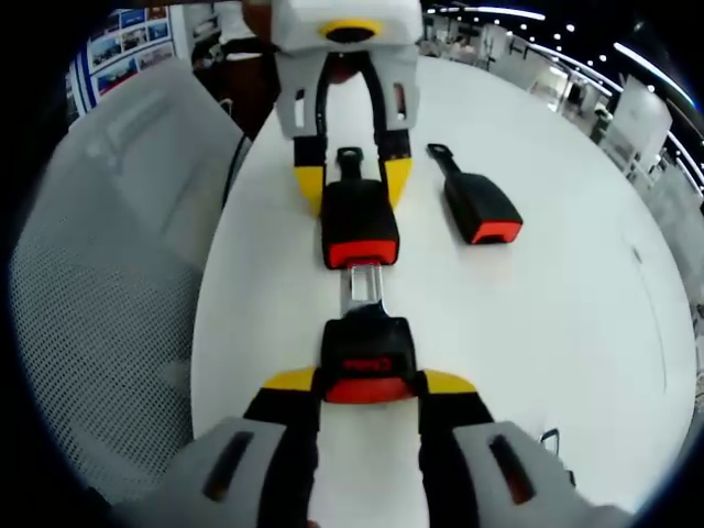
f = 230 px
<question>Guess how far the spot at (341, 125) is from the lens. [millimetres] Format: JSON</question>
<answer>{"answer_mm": 280}</answer>
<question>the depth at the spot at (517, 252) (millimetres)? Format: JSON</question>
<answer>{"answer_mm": 172}</answer>
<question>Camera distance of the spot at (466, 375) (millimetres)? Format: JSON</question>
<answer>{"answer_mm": 124}</answer>
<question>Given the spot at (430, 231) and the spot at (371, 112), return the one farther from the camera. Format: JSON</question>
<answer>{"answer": "spot at (371, 112)"}</answer>
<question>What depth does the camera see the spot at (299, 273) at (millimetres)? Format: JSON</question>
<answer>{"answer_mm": 161}</answer>
